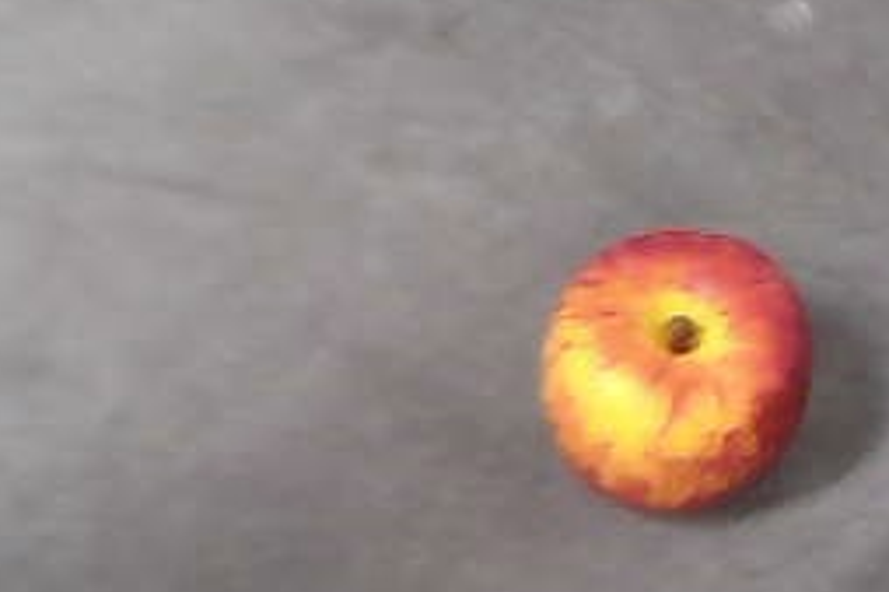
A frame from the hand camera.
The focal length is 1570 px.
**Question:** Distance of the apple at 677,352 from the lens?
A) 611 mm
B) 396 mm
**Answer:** B) 396 mm

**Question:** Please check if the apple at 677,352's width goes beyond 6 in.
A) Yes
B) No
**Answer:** B) No

